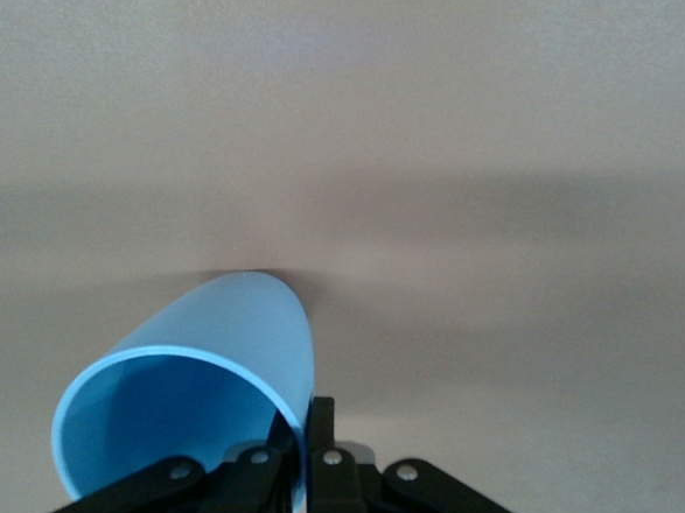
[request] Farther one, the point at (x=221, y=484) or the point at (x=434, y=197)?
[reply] The point at (x=434, y=197)
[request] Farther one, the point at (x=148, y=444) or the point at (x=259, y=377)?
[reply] The point at (x=148, y=444)
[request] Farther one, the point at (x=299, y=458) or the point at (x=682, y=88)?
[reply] The point at (x=682, y=88)
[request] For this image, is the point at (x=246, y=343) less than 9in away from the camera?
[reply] Yes
